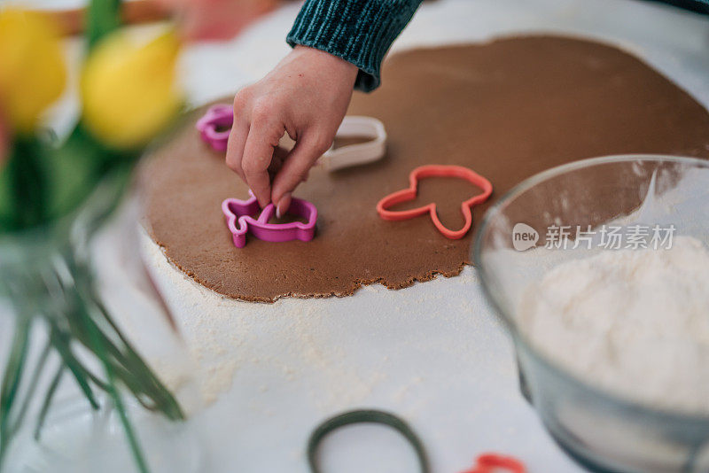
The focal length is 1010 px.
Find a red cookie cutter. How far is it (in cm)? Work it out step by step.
Location: (432, 205)
Edges: (377, 205), (492, 189)
Size in pixels = √((492 - 377)² + (205 - 189)²) = 116 px
Actual size ≈ 8.2 cm
Depth = focal length × actual size / size in pixels = 1010 × 8.2 / 116 = 71.4 cm
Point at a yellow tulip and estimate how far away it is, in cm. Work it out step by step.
Location: (130, 89)
Edges: (109, 145), (163, 34)
Size in pixels = √((163 - 109)² + (145 - 34)²) = 123 px
Actual size ≈ 5.0 cm
Depth = focal length × actual size / size in pixels = 1010 × 5.0 / 123 = 41.1 cm
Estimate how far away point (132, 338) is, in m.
0.481
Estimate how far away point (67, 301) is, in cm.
45.4
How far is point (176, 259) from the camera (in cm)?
66.5
